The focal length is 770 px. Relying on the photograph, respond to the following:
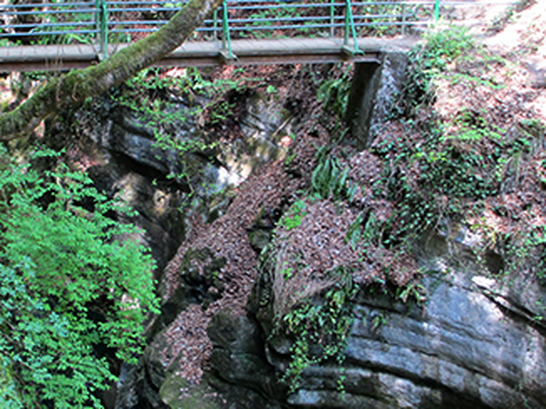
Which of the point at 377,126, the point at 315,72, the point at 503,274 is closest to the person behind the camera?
the point at 503,274

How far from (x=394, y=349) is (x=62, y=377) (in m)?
4.35

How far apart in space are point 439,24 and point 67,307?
23.6 ft

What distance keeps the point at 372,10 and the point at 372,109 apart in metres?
3.35

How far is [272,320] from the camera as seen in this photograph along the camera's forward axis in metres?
11.3

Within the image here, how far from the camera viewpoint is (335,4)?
13.8 metres

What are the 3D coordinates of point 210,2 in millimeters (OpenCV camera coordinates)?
(-828, -2634, 10033)

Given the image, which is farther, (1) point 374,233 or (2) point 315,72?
(2) point 315,72

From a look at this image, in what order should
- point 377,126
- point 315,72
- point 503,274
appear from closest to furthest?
point 503,274
point 377,126
point 315,72

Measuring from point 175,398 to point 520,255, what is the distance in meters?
5.22

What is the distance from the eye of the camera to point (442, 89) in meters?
11.3

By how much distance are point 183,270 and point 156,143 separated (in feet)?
9.89

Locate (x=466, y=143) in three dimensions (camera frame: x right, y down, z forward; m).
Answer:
(2.41, -0.79, 10.49)

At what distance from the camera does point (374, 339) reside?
35.3 ft

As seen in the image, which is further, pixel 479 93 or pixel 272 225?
pixel 272 225

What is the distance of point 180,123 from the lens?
15445 millimetres

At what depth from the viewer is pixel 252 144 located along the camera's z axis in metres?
15.1

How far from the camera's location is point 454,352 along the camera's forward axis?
1033cm

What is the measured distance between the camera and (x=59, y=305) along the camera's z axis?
1107cm

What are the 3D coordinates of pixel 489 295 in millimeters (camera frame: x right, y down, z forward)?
(2584, 1107, 10131)

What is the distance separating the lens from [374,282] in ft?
35.0

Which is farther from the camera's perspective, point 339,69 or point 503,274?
point 339,69

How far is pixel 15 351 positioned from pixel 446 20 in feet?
27.6
